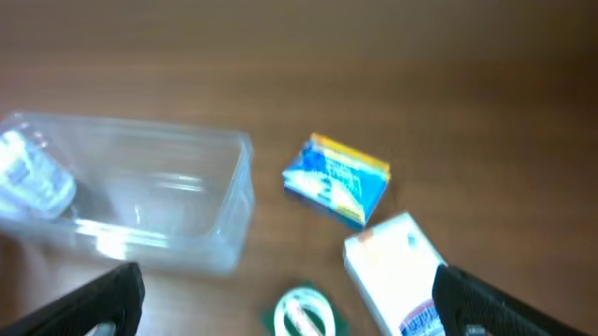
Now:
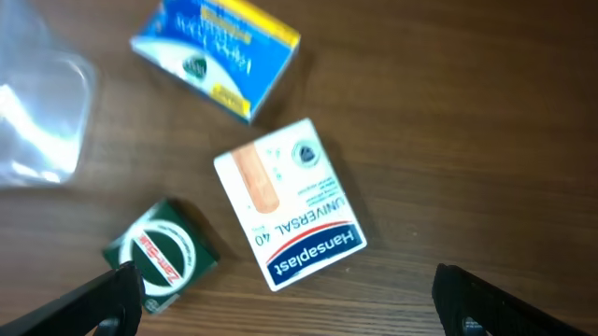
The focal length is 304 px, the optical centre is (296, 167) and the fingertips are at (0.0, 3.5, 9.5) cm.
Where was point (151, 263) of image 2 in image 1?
[299, 330]
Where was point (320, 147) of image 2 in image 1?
[419, 230]
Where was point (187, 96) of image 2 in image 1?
[313, 213]
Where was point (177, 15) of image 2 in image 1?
[309, 156]
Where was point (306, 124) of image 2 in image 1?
[407, 215]
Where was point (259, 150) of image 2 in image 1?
[376, 234]
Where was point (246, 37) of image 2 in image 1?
[355, 166]
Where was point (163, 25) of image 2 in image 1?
[301, 162]
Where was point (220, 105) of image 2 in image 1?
[340, 216]
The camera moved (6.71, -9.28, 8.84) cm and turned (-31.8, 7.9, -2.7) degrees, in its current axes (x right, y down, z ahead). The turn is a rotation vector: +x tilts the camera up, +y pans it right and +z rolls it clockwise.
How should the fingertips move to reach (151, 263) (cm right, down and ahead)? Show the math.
Match in image 1: (299, 330)
Lens distortion: small
With the camera's turn undone = (299, 330) rotated by (31.8, -7.9, 2.7) degrees = (255, 147)
Shift in y = 147 − 263 = -116 px
Pixels from centre = 147 − 167 = -20 px
Depth = (focal length × move down − pixels from centre × move ahead) / shift = (304 × (-9.28) − (-20) × 8.84) / (-116) = (-2821.12 − (-176.8)) / (-116) = -2644.32 / (-116) = 22.8 cm
Right of the camera = (x − centre x) × depth / focal length = (151 − 296) × 22.8 / 304 = -10.9 cm
Down from the camera = (y − centre y) × depth / focal length = (263 − 167) × 22.8 / 304 = 7.2 cm
Offset = (right, down, depth) − fingertips = (-10.9, 7.2, 22.8) − (0.0, 3.5, 9.5) = (-10.9, 3.7, 13.3) cm
Between the fingers? no
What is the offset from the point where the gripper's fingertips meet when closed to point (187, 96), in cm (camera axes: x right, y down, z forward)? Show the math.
Match in image 1: (313, 213)
Lens distortion: small
With the camera's turn undone = (313, 213) rotated by (31.8, -7.9, 2.7) degrees = (272, 36)
Shift in x = 272 − 187 = 85 px
Pixels from centre = 272 − 296 = -24 px
Depth = (focal length × move right − pixels from centre × move ahead) / shift = (304 × 6.71 − (-24) × 8.84) / 85 = (2039.84 − (-212.16)) / 85 = 2252 / 85 = 26.5 cm
Right of the camera = (x − centre x) × depth / focal length = (187 − 296) × 26.5 / 304 = -9.5 cm
Down from the camera = (y − centre y) × depth / focal length = (96 − 167) × 26.5 / 304 = -6.2 cm
Offset = (right, down, depth) − fingertips = (-9.5, -6.2, 26.5) − (0.0, 3.5, 9.5) = (-9.5, -9.7, 17.0) cm
Between the fingers? no
